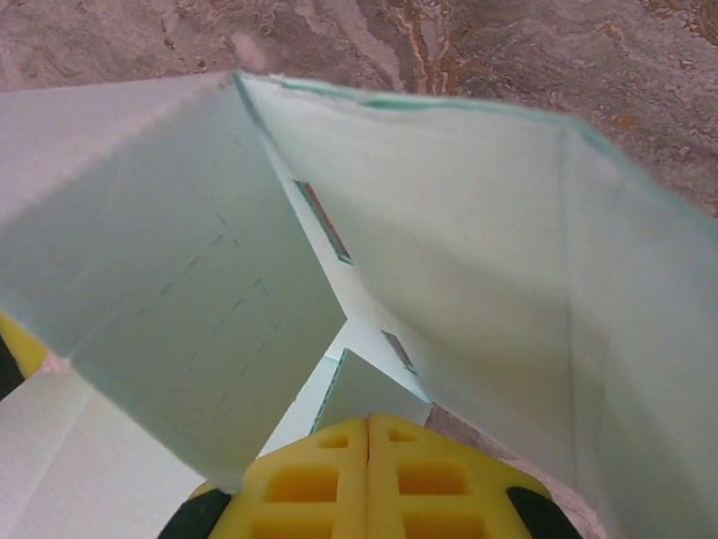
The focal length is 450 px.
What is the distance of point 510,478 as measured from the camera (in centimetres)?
6.5

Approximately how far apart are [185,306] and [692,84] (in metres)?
0.202

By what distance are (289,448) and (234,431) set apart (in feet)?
0.040

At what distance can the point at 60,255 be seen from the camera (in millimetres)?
48

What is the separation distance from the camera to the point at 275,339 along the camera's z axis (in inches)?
2.88

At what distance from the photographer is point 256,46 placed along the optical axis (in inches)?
9.99

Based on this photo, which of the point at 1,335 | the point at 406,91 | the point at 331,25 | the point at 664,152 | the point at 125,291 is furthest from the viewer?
the point at 331,25

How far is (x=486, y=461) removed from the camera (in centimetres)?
7.0

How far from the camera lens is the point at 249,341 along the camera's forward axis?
2.72 inches

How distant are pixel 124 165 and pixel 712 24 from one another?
21.6cm

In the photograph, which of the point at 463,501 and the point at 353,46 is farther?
the point at 353,46

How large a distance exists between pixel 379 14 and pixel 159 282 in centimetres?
21.6

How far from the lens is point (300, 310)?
0.077 m

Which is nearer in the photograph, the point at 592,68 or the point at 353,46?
the point at 592,68

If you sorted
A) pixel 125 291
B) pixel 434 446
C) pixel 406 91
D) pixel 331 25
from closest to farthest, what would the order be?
pixel 125 291
pixel 434 446
pixel 406 91
pixel 331 25

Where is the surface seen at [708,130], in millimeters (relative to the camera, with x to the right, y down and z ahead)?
(132, -52, 167)

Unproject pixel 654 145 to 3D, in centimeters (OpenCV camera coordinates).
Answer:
(11.6, -4.8, 17.3)

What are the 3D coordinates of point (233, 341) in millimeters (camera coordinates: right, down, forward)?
(-19, 11, 67)

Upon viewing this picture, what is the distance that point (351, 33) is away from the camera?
23.1cm

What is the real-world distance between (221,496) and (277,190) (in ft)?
0.149

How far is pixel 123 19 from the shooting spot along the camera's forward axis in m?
0.300

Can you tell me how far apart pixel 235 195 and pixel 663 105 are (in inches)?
7.20

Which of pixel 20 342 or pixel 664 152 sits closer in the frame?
pixel 20 342
